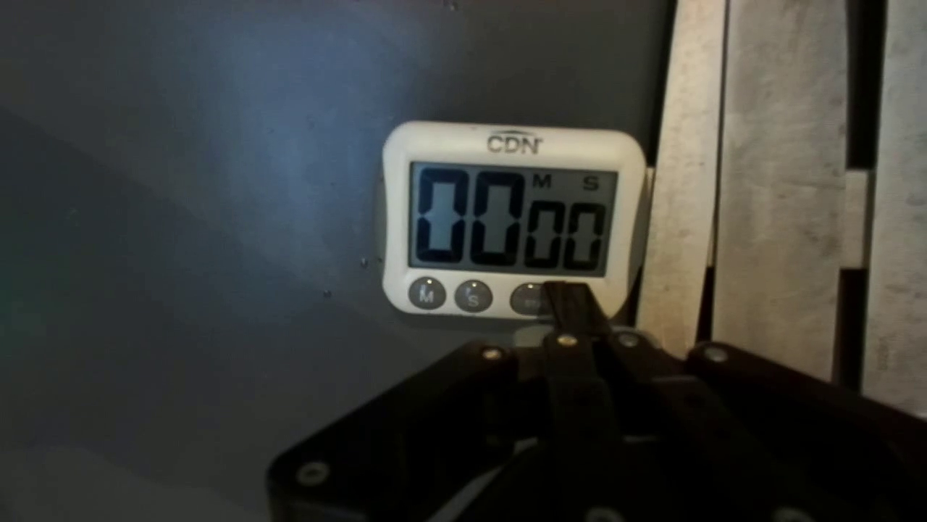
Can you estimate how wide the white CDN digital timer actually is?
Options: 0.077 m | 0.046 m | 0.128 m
0.077 m
